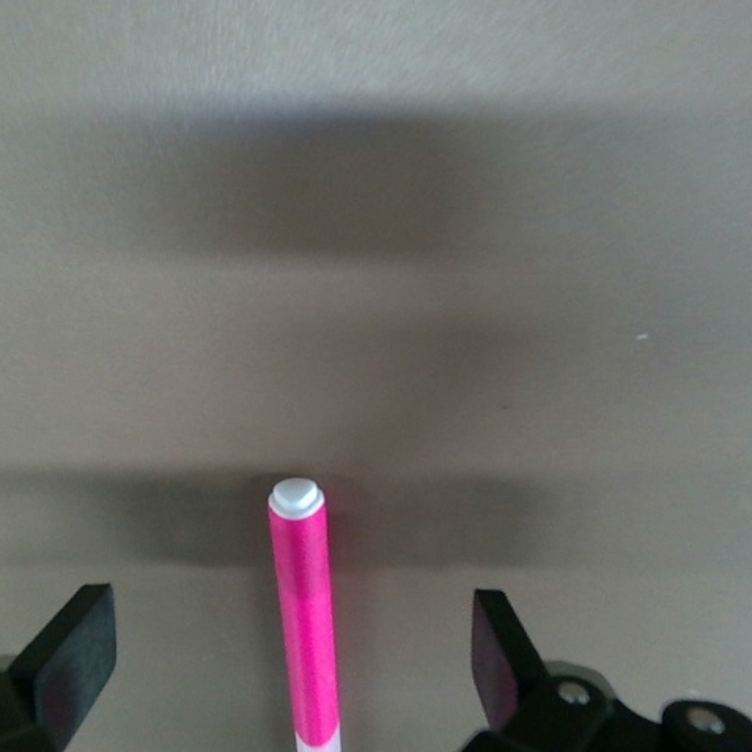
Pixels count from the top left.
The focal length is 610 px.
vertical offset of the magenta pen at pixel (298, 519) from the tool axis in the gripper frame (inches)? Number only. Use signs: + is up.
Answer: 0.8
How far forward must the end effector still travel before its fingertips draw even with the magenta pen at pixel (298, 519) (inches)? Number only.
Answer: 0.3
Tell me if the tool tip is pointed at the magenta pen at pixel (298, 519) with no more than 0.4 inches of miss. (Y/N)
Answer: N.
